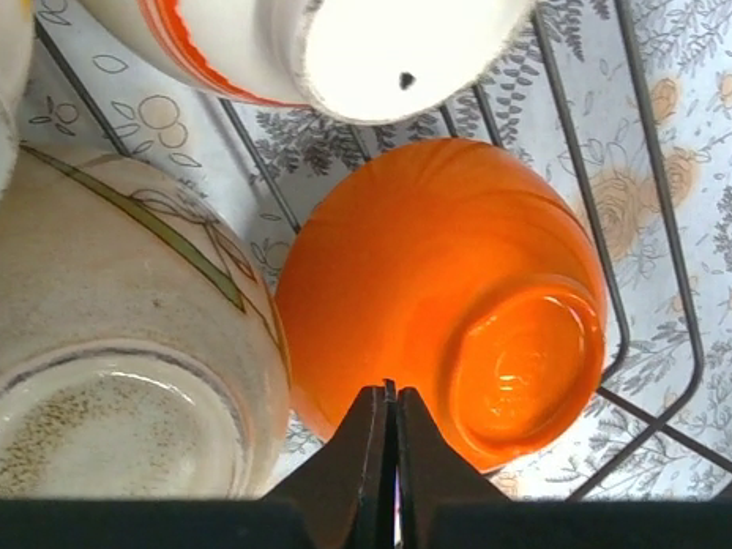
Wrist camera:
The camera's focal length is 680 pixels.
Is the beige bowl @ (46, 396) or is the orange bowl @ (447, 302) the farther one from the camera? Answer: the orange bowl
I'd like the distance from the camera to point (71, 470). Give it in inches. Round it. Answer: 5in
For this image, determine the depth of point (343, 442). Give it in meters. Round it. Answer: 0.10m
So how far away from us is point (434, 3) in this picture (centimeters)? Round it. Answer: 12cm
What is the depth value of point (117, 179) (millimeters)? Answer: 156mm
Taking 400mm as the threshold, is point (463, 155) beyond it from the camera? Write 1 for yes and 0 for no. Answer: 0
